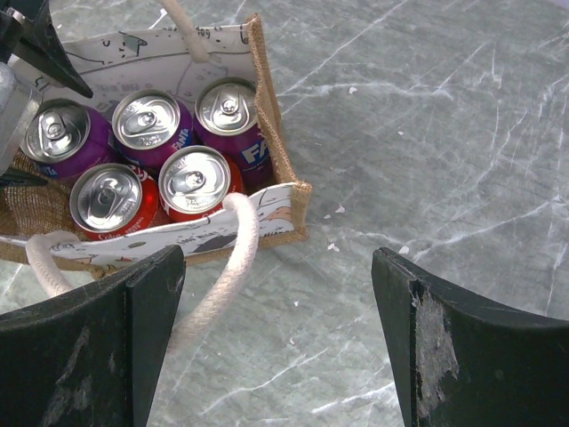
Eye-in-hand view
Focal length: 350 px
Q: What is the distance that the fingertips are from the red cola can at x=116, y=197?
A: It's 16.7 cm.
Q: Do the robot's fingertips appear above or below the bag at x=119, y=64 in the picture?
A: In the picture, the robot's fingertips are below the bag at x=119, y=64.
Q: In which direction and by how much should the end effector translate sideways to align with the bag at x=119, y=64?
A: 12.8 cm to the left.
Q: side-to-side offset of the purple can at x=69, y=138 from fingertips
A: About 16.4 cm to the left.
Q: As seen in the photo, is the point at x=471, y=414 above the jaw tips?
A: No.
